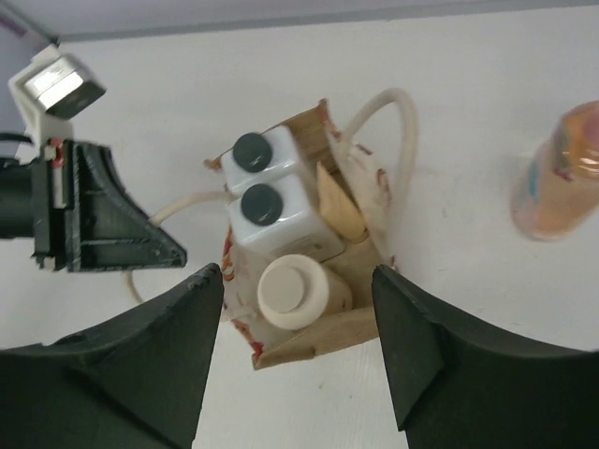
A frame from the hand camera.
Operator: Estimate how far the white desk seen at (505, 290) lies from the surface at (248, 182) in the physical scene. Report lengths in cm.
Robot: 29.7 centimeters.
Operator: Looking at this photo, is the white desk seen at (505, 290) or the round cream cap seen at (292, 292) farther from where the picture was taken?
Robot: The white desk.
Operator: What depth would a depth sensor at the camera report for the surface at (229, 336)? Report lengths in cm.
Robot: 47.7 centimeters.
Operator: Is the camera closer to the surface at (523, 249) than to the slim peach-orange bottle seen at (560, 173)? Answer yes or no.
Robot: No.
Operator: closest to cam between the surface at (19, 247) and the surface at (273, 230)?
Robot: The surface at (273, 230).
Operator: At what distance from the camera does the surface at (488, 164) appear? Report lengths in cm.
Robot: 43.2 centimeters.
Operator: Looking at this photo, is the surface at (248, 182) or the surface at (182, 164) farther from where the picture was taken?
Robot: The surface at (182, 164).
